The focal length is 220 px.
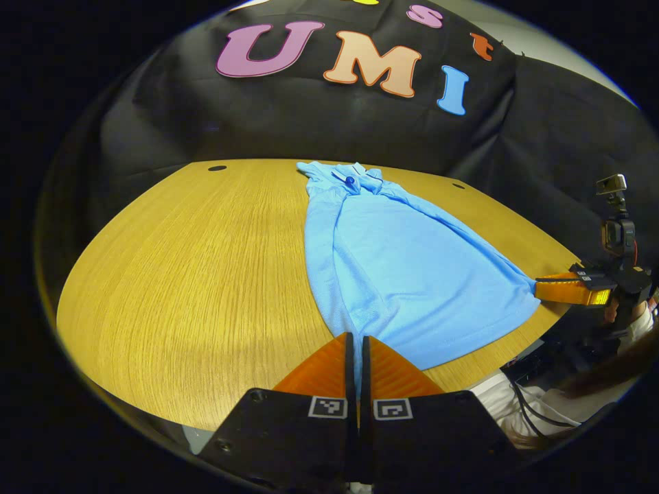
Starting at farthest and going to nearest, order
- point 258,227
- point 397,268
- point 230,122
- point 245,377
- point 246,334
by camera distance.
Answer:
point 230,122
point 258,227
point 397,268
point 246,334
point 245,377

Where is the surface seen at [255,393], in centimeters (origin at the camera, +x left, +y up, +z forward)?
(3.4, -6.8, 6.9)

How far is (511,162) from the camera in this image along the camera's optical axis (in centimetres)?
69.4

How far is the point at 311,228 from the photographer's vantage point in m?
0.277

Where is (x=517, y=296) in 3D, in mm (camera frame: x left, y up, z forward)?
(-231, -70, 192)

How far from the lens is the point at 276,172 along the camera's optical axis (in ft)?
1.683

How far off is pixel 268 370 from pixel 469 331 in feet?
0.571

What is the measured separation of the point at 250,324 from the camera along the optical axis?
0.510 ft

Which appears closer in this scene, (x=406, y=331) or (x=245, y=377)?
(x=245, y=377)

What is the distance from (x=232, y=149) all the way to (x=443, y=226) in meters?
0.700

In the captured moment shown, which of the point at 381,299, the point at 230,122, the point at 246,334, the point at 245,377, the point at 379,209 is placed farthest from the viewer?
the point at 230,122

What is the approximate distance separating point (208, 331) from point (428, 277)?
222 millimetres

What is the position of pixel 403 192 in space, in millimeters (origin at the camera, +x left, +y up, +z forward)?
(-146, 126, 413)

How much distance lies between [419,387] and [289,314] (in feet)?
0.392

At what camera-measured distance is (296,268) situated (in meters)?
0.218

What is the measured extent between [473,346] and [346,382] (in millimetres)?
134

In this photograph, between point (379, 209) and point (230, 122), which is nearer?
point (379, 209)

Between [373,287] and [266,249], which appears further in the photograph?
[266,249]

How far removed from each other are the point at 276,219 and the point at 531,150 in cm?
110.2

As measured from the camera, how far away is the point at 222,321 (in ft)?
0.500

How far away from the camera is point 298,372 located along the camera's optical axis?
0.097 metres

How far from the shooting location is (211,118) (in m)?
0.530

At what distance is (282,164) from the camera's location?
59.9 centimetres
